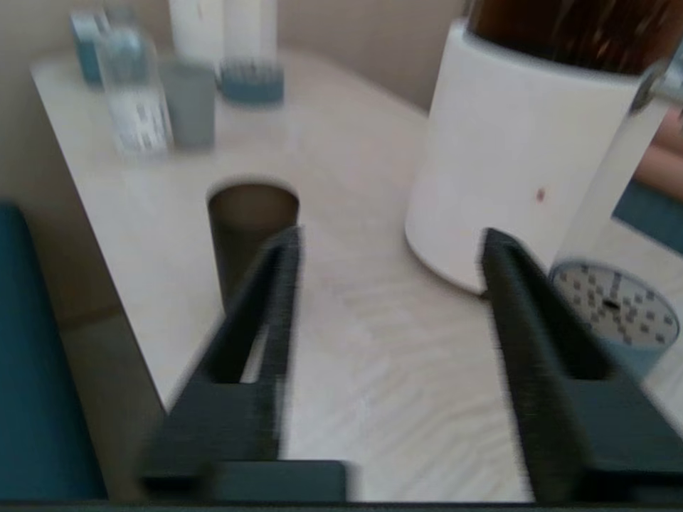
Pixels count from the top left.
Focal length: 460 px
Q1. camera to the point at (x=40, y=442) distance pls
A1. From the lens, the point at (x=40, y=442) is about 62.4 cm away.

Q2. camera to the point at (x=649, y=47) distance pls
A2. From the lens, the point at (x=649, y=47) is about 35.6 cm away.

Q3. camera to the point at (x=206, y=308) distance pls
A3. From the lens, the point at (x=206, y=308) is about 44.7 cm away.

Q4. camera to the point at (x=353, y=212) distance pls
A4. From the lens, the point at (x=353, y=212) is about 62.7 cm away.

Q5. camera to the point at (x=291, y=84) distance pls
A5. From the lens, the point at (x=291, y=84) is about 104.9 cm away.

Q6. camera to the point at (x=120, y=272) distance pls
A6. From the lens, the point at (x=120, y=272) is about 47.8 cm away.

